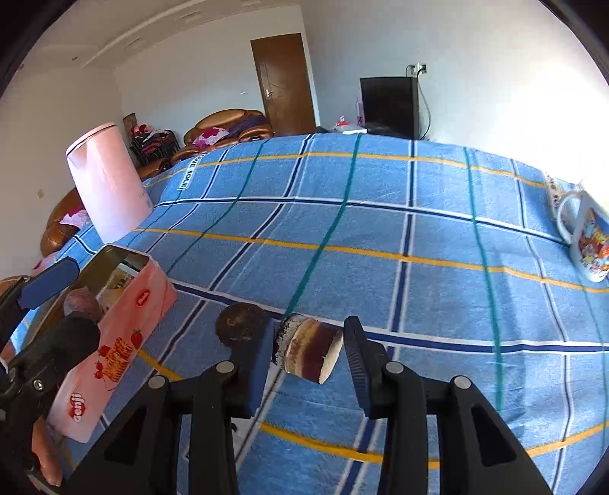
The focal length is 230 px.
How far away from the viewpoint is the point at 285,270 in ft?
0.67

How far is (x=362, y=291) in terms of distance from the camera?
0.18 metres

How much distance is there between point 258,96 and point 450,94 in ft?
11.20

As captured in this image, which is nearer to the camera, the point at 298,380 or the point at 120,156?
the point at 298,380

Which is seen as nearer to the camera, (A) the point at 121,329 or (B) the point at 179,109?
(A) the point at 121,329

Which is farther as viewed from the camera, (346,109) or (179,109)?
(179,109)

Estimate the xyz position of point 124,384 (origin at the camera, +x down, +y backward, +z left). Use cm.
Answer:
(10.3, -13.1, 15.4)

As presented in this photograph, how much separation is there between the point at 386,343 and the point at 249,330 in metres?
0.09

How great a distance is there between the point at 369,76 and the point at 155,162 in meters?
3.24

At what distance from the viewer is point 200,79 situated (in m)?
2.71

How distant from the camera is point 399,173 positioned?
0.26 metres

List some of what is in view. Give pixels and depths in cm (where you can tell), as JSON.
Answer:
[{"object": "box", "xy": [114, 343], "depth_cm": 13.4}, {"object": "dark reddish fruit", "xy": [82, 303]}]

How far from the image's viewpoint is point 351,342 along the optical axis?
0.10 metres

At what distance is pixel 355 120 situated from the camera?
7.745 ft

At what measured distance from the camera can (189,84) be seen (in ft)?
8.88

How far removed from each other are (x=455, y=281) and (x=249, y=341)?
0.16m

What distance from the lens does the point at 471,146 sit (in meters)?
0.94

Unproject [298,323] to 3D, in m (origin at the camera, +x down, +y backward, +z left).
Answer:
(0.031, -0.118, 0.004)
